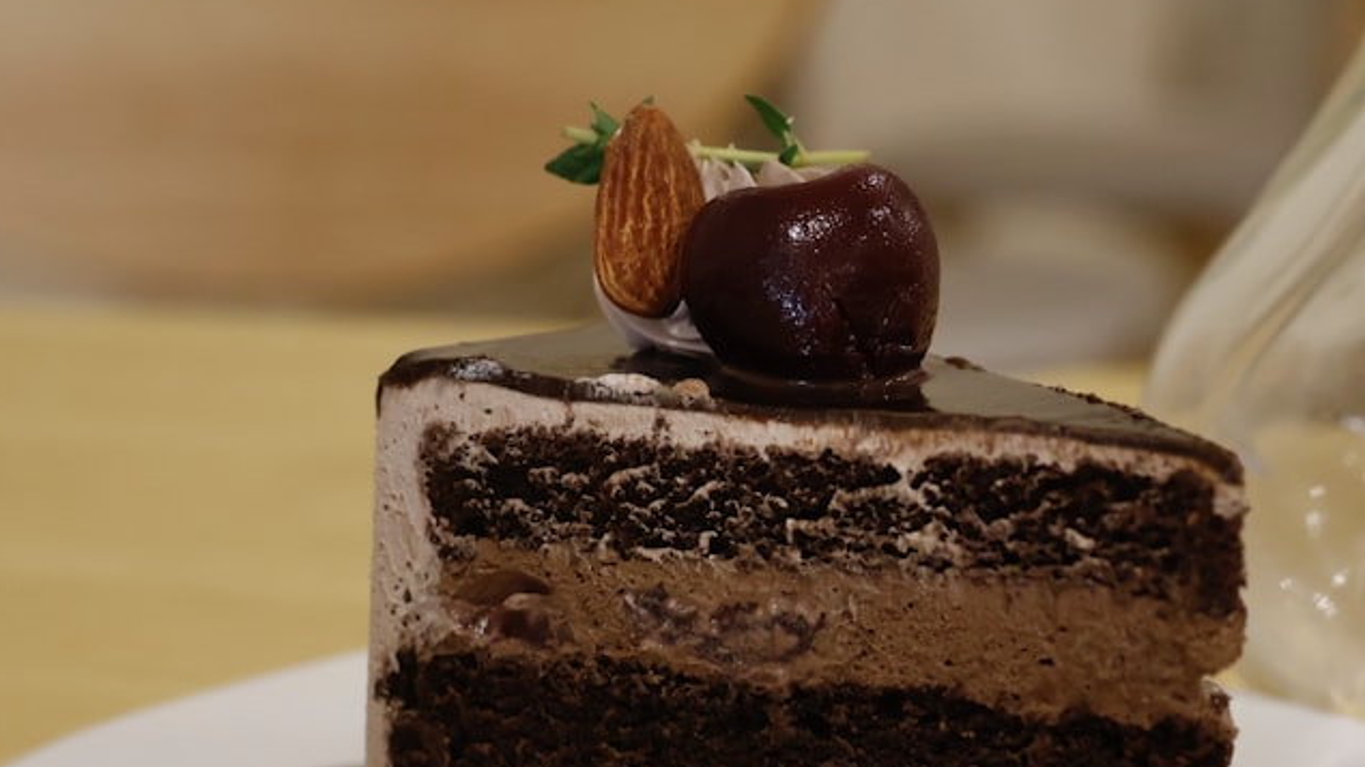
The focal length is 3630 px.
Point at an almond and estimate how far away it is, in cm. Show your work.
Position in the image: (643, 213)
Opposite edges: (635, 314), (654, 106)
Apparent size = √((654 - 635)² + (314 - 106)²) = 209 px
Actual size ≈ 2.2 cm
Distance = focal length · actual size / apparent size = 3630 · 2.2 / 209 = 38.2 cm
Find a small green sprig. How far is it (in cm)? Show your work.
Position in the image: (770, 117)
Opposite edges: (547, 162), (863, 151)
Apparent size = √((863 - 547)² + (162 - 151)²) = 316 px
Actual size ≈ 3.5 cm
Distance = focal length · actual size / apparent size = 3630 · 3.5 / 316 = 40.2 cm
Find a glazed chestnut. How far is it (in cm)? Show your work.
Position in the image: (815, 278)
Opposite edges: (682, 278), (940, 276)
Apparent size = √((940 - 682)² + (278 - 276)²) = 258 px
Actual size ≈ 2.7 cm
Distance = focal length · actual size / apparent size = 3630 · 2.7 / 258 = 38.0 cm
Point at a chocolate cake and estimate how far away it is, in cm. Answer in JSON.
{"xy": [798, 647], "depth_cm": 37.7}
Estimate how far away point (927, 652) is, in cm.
37.4
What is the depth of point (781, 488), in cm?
37.3
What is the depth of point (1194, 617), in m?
0.367
